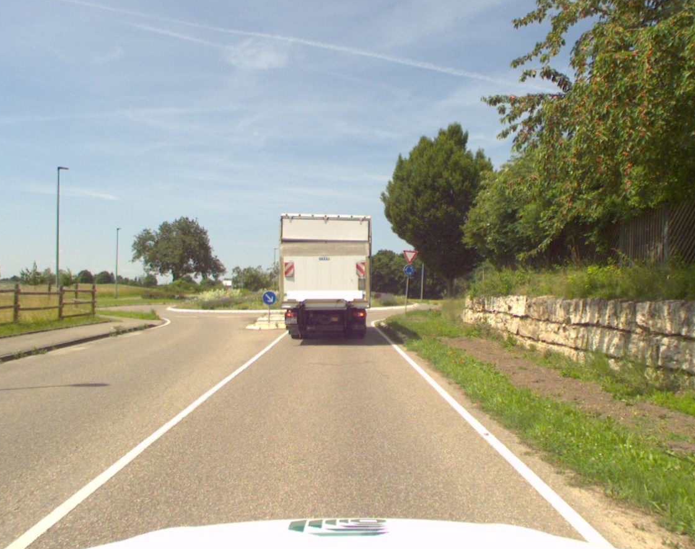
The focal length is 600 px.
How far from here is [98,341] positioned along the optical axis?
18.2m

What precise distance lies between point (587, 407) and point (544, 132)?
3.63m

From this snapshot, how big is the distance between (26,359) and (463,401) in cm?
986

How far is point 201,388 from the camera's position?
916 cm

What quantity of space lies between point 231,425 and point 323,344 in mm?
10507

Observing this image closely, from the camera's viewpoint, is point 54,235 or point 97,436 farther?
point 54,235

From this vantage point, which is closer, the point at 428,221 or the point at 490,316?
the point at 490,316

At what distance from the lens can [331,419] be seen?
22.8 feet

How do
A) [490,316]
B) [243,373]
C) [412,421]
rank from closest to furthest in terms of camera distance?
[412,421]
[243,373]
[490,316]

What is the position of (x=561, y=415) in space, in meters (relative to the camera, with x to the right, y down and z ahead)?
(2.36, 1.55, 6.74)

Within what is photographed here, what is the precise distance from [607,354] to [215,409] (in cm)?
714

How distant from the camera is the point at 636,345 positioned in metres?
9.92

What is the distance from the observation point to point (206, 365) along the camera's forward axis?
12.3m

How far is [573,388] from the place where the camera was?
30.8 ft

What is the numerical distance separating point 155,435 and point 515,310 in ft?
40.2

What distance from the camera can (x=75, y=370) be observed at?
36.7 ft

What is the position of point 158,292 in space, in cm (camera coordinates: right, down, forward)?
(-2317, 218, 7204)

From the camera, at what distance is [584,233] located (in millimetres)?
15683

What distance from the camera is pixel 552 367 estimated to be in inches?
489

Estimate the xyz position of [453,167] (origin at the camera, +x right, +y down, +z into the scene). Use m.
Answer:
(5.55, -5.59, 32.41)

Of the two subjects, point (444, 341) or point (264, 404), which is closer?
point (264, 404)

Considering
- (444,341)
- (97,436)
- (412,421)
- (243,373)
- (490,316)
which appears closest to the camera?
(97,436)

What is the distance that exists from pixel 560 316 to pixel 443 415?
7105mm
